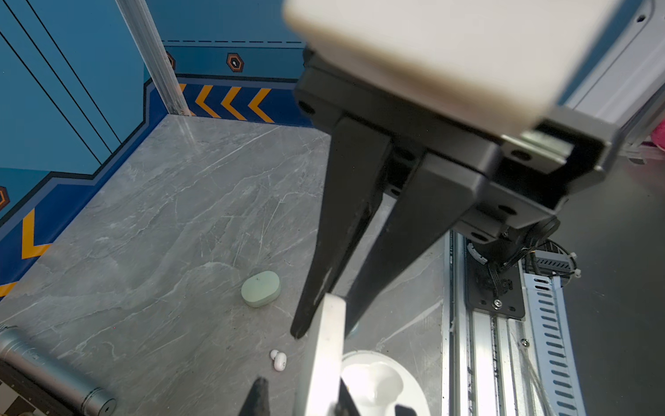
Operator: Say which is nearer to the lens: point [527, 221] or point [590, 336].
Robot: point [527, 221]
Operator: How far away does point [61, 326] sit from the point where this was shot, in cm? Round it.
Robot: 41
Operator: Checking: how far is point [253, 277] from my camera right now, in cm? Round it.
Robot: 44
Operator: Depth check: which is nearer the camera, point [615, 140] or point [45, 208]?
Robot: point [615, 140]
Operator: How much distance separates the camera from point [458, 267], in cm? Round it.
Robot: 48
